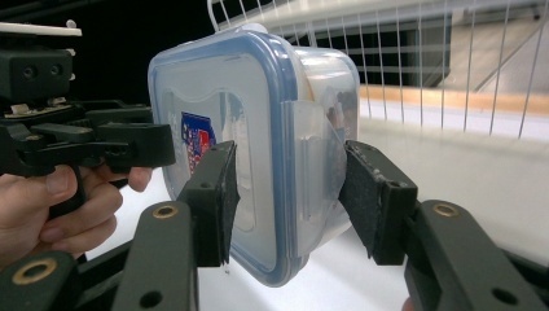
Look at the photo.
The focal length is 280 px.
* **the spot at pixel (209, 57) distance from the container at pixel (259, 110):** 4.0 cm
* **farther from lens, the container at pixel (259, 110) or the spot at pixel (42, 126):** the spot at pixel (42, 126)
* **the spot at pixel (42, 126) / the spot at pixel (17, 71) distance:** 4.7 cm
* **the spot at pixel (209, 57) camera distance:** 11.4 cm
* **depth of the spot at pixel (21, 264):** 5.2 cm
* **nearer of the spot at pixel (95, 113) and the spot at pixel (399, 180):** the spot at pixel (399, 180)
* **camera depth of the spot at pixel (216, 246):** 7.2 cm
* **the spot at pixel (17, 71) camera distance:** 17.2 cm
